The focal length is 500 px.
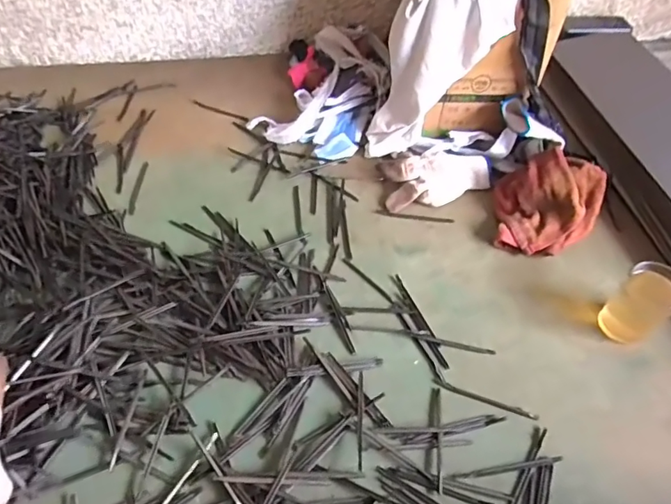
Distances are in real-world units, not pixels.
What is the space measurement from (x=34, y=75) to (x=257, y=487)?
827 millimetres

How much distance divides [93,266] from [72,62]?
1.704 ft

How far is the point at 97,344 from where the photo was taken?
1.721 ft

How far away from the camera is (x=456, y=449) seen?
47.9cm

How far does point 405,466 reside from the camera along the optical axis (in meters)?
0.47

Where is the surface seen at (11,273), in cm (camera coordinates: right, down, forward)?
(-38.1, 2.5, 57.9)

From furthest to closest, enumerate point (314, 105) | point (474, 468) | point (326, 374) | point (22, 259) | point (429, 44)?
point (314, 105) > point (429, 44) > point (22, 259) > point (326, 374) > point (474, 468)

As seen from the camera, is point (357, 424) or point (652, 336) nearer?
point (357, 424)

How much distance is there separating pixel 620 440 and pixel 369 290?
29.5 centimetres

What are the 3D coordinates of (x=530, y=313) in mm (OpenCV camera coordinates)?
(226, 71, 587)

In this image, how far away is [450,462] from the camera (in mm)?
472

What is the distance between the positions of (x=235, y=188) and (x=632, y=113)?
0.72m

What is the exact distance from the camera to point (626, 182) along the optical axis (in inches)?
27.75

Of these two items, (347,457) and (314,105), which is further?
(314,105)

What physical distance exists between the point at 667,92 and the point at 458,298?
0.53 metres

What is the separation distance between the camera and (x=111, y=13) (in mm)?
858

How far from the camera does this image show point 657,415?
20.07 inches

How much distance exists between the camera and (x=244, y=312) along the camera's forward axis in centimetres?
56.3

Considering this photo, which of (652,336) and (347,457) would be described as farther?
(652,336)

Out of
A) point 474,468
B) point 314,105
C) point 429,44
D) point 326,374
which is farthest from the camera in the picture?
point 314,105

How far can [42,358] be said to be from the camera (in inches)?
19.50

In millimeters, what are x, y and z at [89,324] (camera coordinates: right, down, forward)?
(-266, 78, 534)

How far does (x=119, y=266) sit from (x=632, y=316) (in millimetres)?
580
